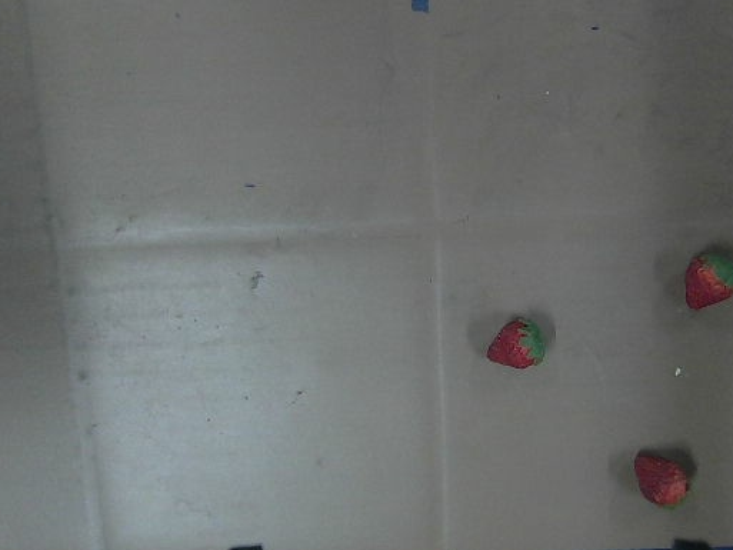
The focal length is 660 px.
Prompt: To grasp the strawberry seen at x=517, y=347, what opening width is needed (centimeters)? Round it.
Response: about 3 centimetres

